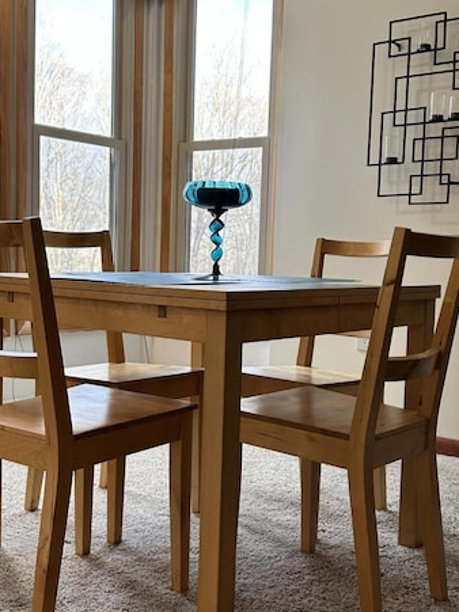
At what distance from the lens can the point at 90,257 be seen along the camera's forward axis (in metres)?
4.37

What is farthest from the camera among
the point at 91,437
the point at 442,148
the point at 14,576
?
the point at 442,148

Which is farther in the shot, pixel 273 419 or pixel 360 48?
pixel 360 48

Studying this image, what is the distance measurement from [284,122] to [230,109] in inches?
18.4

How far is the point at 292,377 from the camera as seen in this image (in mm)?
2445

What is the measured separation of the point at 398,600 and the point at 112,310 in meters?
0.98

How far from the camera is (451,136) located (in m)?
3.38

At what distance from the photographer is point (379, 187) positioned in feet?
11.9

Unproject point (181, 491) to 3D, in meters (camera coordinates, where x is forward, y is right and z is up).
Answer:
(1.96, -0.12, -0.45)

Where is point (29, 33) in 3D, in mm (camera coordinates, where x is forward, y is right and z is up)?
(3944, -975, 1330)

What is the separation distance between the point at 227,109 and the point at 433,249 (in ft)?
9.02

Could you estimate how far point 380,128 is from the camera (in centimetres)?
361

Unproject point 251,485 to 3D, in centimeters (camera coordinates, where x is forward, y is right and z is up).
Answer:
(289, 8, -65)

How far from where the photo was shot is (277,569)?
211 centimetres

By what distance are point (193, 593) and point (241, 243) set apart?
2546 mm

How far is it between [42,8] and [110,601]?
3.14 metres

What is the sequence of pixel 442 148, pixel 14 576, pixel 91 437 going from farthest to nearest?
1. pixel 442 148
2. pixel 14 576
3. pixel 91 437

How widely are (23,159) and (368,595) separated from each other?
293 centimetres

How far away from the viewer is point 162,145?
4559 millimetres

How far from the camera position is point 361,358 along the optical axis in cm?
370

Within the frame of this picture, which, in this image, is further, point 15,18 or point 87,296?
point 15,18

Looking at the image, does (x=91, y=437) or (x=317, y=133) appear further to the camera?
(x=317, y=133)

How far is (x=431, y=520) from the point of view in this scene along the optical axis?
73.9 inches
